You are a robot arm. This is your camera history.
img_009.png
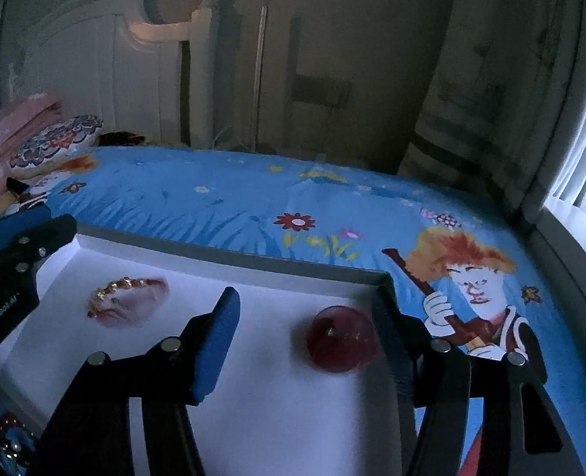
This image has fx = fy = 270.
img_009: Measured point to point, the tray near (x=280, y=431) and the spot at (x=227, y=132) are 35 inches apart.
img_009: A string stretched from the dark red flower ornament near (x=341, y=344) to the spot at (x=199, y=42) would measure 34 inches.
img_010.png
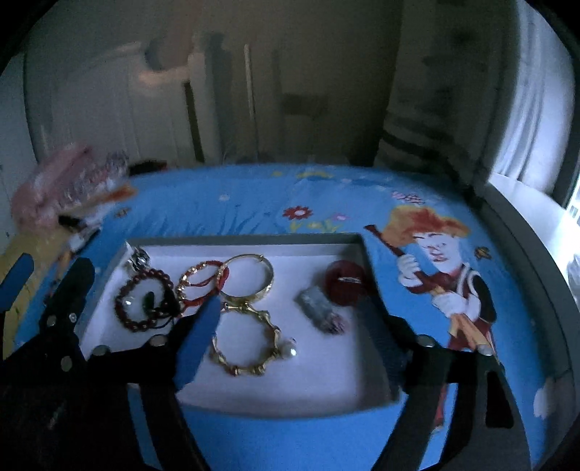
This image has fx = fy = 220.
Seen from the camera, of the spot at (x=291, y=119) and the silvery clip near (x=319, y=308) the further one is the spot at (x=291, y=119).
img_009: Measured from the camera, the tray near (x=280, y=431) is 5 inches away.
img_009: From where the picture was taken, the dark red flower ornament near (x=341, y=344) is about 6 inches away.
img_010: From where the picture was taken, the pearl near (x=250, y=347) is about 7 inches away.
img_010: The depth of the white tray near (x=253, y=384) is 6 inches.
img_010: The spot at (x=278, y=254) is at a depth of 10 inches.
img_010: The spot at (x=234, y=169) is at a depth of 17 inches.
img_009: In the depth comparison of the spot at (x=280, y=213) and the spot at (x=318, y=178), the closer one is the spot at (x=280, y=213).
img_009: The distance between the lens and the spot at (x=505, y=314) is 8 inches.
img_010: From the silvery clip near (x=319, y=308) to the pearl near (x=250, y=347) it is 3 inches.
